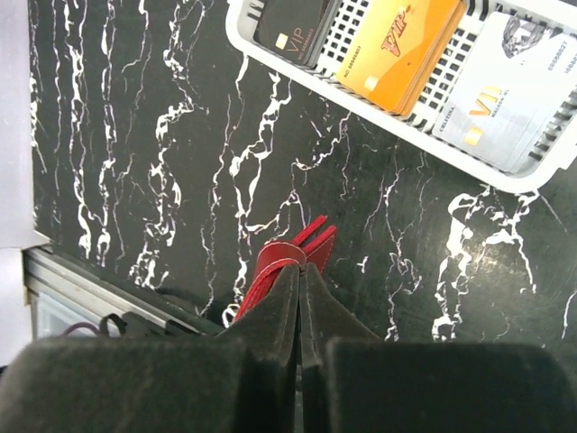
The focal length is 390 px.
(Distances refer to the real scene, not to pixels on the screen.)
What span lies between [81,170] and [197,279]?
22.5 cm

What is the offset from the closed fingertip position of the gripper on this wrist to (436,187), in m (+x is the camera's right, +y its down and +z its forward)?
(0.114, -0.044, 0.158)

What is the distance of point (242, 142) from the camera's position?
39.0 cm

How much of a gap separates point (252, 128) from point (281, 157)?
0.137 ft

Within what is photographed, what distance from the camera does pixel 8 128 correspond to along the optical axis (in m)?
0.547

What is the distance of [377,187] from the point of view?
33.1cm

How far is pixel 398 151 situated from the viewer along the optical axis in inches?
12.47

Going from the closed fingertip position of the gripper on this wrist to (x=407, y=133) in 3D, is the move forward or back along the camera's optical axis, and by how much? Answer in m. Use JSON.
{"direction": "forward", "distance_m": 0.122}

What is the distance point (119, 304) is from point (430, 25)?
0.492 meters

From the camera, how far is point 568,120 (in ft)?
0.782

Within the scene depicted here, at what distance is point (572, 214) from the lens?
264 millimetres

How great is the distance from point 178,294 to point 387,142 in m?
0.306

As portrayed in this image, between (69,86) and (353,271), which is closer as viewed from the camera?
(353,271)

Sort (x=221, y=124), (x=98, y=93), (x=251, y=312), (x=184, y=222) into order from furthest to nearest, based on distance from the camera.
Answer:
(x=98, y=93) → (x=184, y=222) → (x=221, y=124) → (x=251, y=312)

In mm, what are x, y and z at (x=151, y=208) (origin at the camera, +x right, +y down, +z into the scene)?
(-162, -9, 471)

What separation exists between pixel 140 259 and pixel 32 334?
1.083 feet

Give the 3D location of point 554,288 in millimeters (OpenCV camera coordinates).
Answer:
(196, 53, 278)

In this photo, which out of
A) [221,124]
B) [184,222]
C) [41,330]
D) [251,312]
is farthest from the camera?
[41,330]

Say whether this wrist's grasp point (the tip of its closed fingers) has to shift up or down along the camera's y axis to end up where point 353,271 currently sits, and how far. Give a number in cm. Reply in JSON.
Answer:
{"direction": "down", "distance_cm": 3.0}

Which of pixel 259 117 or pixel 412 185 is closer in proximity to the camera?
pixel 412 185

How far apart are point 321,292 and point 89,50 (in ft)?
1.619

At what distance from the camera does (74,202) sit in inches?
21.41

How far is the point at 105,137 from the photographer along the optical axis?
19.27 inches

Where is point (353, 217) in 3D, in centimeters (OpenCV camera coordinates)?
(5.8, 0.1, 34.6)

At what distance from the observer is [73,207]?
1.797ft

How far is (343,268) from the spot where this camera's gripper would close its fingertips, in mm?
217
